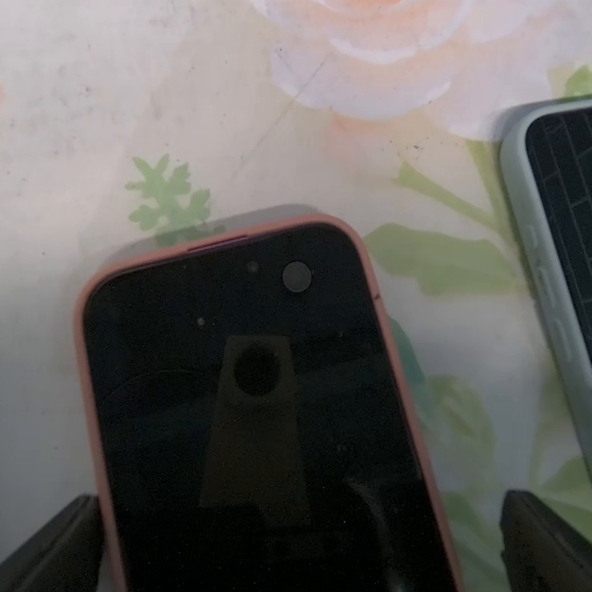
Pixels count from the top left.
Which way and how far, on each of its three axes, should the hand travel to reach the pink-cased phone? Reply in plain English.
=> It's 0.1 inches to the right, 2.0 inches up and 1.5 inches forward.
